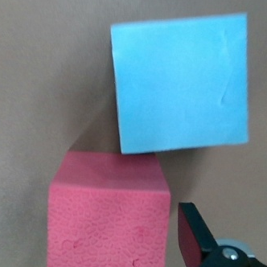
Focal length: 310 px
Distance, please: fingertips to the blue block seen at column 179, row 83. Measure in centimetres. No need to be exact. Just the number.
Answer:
8
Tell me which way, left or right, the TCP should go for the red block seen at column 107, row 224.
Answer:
right
